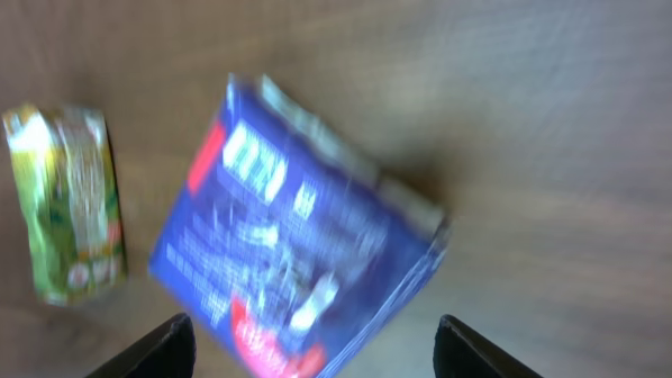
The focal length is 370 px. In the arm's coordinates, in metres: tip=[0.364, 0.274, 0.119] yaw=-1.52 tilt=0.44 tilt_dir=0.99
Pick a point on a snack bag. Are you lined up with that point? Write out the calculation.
Snack bag: at (57, 140)
Spot straight below the gripper: (369, 255)
Gap right in the picture ≈ -0.217 m
Gap up in the picture ≈ 0.048 m
Picture right, in the arm's axes = (cos(yaw), sin(yaw)) = (cos(-1.52), sin(-1.52)) = (0.051, -0.999)
Picture up, in the arm's axes = (-sin(yaw), cos(yaw)) = (0.999, 0.051)
Move = gap right × picture right + gap up × picture up = -0.217 × (0.051, -0.999) + 0.048 × (0.999, 0.051) = (0.037, 0.219) m
Goal = tip + move = (0.364, 0.274) + (0.037, 0.219) = (0.401, 0.493) m
Distance to move = √(0.037² + 0.219²) = 0.222 m
Lined up (within 0.02 m)? 0.222 ≥ 0.02, so no
